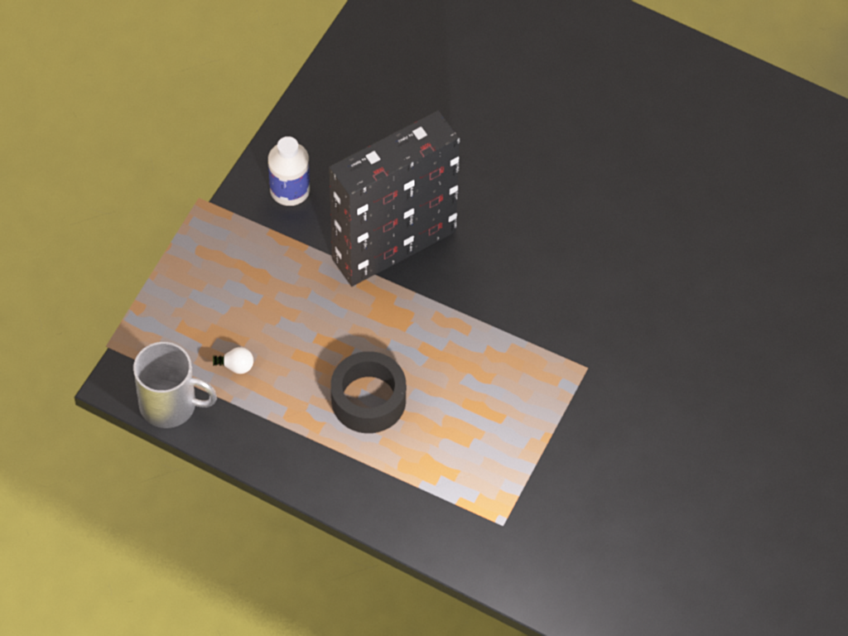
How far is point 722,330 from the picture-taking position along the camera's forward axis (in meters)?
4.721

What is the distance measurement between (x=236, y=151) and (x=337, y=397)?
124.4 centimetres

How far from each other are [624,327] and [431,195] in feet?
1.147

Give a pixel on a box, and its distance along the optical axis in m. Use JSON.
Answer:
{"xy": [394, 198], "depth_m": 4.604}

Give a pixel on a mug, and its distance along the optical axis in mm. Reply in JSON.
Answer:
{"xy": [167, 385], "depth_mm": 4663}

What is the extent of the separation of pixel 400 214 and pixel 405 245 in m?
0.098

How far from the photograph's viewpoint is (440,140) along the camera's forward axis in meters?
4.568

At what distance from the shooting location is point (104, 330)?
18.299 feet

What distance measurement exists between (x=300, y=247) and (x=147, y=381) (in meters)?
0.321

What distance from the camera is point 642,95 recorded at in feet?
16.146

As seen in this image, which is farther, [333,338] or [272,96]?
[272,96]

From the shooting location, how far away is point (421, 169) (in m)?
4.582

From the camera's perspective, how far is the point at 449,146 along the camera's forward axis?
457.4 centimetres

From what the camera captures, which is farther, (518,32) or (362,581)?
(362,581)

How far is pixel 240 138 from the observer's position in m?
5.772

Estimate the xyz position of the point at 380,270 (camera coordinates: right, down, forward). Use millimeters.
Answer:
(-64, -71, 4759)

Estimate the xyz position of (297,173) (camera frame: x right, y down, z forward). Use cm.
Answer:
(-18.7, -21.4, 474.7)

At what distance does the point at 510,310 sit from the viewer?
4734 mm

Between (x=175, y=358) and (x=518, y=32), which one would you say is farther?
(x=518, y=32)
